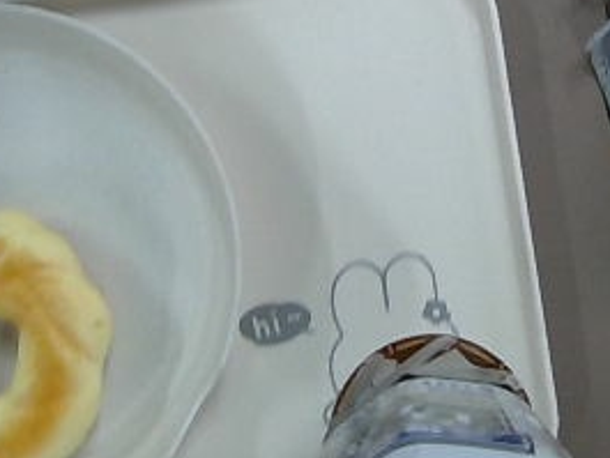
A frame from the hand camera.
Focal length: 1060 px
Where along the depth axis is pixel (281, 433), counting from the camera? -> Approximately 42.8 cm.
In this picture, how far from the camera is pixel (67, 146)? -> Approximately 42.6 cm.
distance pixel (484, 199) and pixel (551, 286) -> Approximately 4.3 cm.
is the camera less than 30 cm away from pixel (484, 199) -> No.
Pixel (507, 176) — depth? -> Approximately 41.7 cm.
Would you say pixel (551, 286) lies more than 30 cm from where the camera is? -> Yes.
